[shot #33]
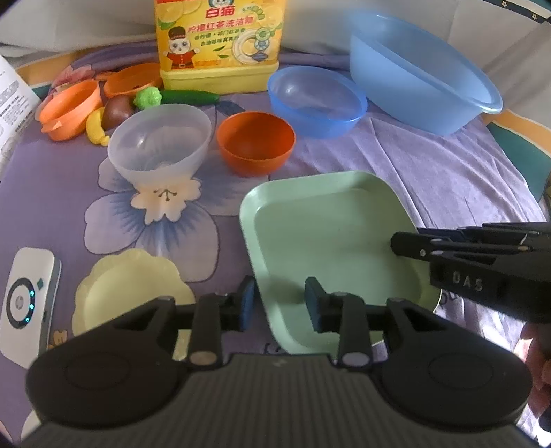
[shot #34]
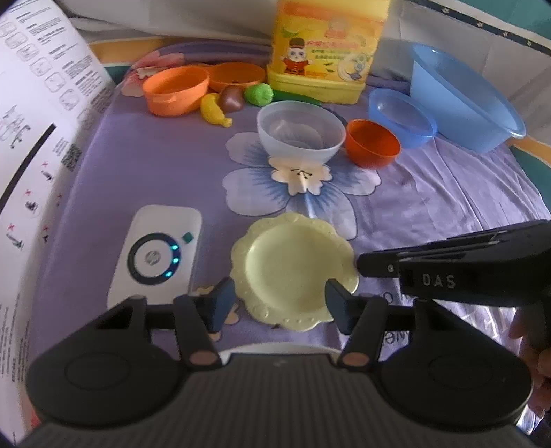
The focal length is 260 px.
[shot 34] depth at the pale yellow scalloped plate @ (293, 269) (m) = 0.20
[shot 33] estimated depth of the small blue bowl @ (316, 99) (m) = 0.29
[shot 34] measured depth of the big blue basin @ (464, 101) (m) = 0.27
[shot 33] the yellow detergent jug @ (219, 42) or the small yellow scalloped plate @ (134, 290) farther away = yellow detergent jug
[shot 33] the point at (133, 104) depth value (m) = 0.26
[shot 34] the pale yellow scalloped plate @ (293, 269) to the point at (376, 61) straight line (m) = 0.43
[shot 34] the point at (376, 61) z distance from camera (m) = 0.40
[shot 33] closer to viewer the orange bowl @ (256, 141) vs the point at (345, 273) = point at (345, 273)
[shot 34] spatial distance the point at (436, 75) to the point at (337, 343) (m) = 0.38
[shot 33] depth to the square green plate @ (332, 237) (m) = 0.20
